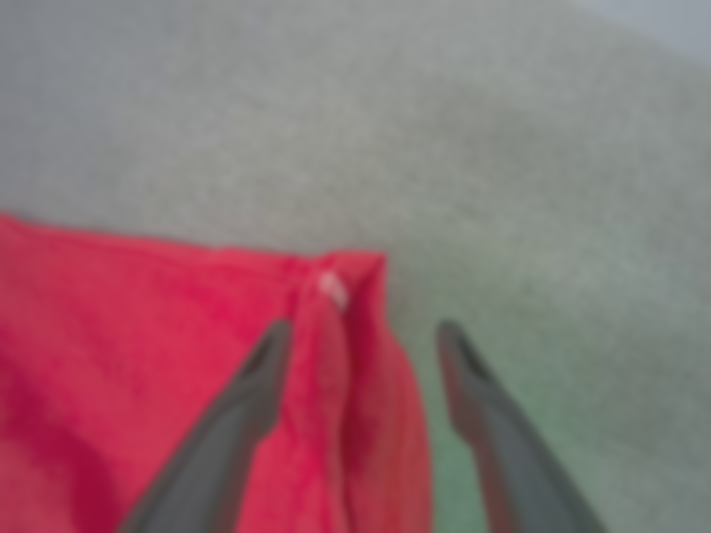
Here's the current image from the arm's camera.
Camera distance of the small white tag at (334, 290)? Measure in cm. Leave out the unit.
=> 13.4
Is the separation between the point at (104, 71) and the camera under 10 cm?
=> No.
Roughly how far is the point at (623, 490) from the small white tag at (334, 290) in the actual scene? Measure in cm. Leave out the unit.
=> 13.2
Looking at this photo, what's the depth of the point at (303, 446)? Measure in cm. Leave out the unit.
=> 13.5
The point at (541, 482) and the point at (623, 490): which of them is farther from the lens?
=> point at (623, 490)
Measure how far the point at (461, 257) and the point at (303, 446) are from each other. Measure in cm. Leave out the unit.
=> 9.6
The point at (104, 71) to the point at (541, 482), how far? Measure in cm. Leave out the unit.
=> 23.8
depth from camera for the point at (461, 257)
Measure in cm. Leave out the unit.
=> 15.1
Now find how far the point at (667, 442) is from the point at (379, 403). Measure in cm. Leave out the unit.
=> 11.2
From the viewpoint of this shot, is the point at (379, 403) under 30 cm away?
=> Yes.
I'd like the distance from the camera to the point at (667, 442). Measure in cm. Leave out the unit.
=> 13.5
